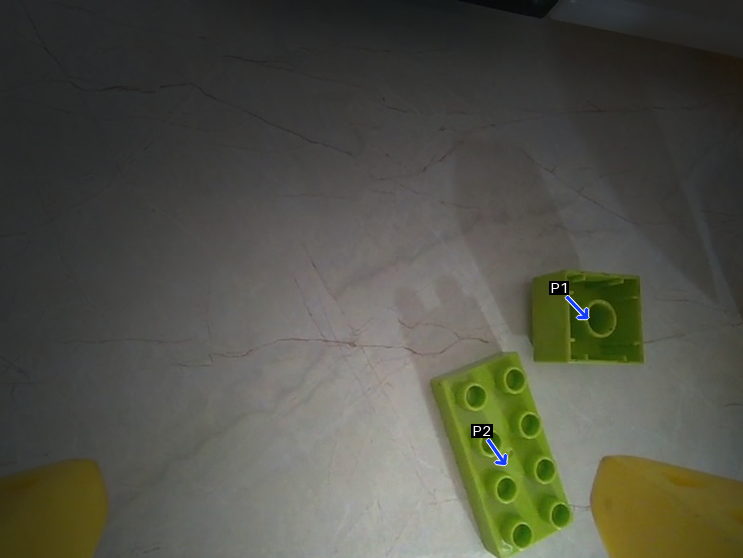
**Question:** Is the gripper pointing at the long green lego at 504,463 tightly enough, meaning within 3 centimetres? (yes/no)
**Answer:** no

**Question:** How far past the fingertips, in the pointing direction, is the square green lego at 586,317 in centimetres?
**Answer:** The forward distance from the fingertips along the gripper's pointing direction to the square green lego at 586,317 is 8.6 centimetres.

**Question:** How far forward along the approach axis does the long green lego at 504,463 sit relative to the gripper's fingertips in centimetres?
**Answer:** The fingertips would draw even with the long green lego at 504,463 after a forward move of 5.5 centimetres.

